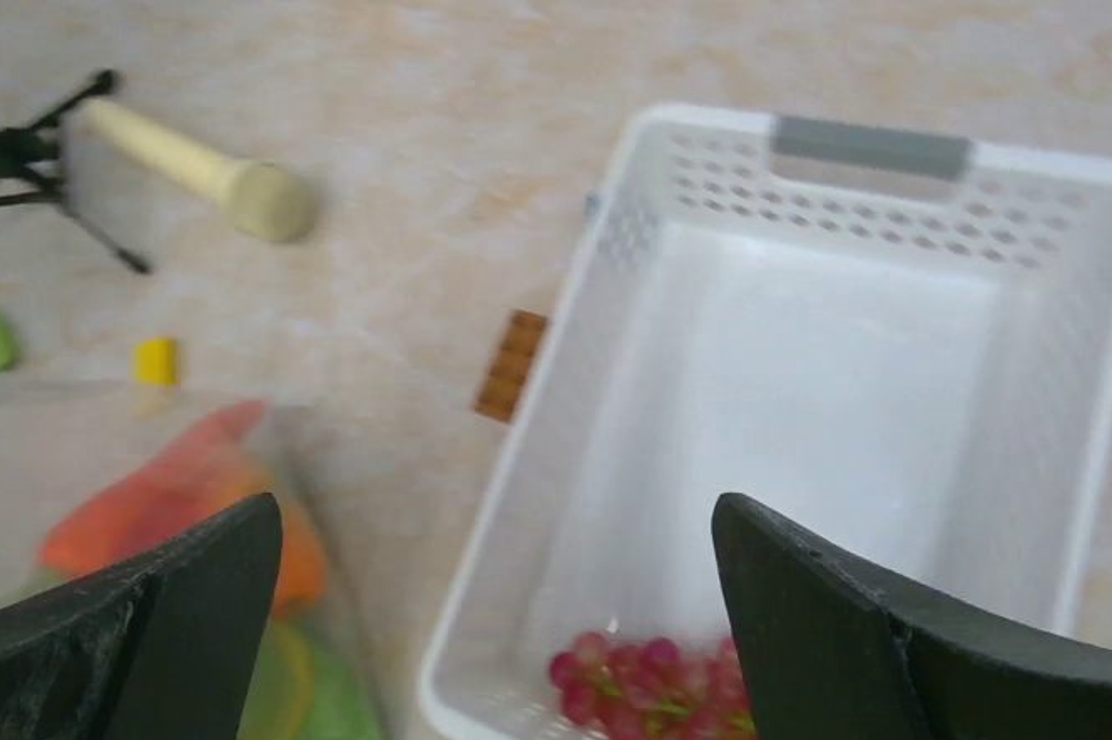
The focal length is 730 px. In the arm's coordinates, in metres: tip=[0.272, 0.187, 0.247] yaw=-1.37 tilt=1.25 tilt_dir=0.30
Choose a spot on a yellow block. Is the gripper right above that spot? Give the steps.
Yellow block: at (153, 358)
Spot straight below the gripper: (637, 611)
Offset right in the image ≈ -0.305 m
Offset up in the image ≈ 0.164 m
Image right, in the arm's axes = (cos(yaw), sin(yaw)) = (cos(-1.37), sin(-1.37)) = (0.199, -0.980)
Image up, in the arm's axes = (-sin(yaw), cos(yaw)) = (0.980, 0.199)
Move = offset right × image right + offset up × image up = -0.305 × (0.199, -0.980) + 0.164 × (0.980, 0.199) = (0.100, 0.332) m
Target = tip + move = (0.272, 0.187) + (0.100, 0.332) = (0.372, 0.519) m
Distance to move = √(0.100² + 0.332²) = 0.347 m
Lined up (within 0.02 m)? 0.347 ≥ 0.02, so no
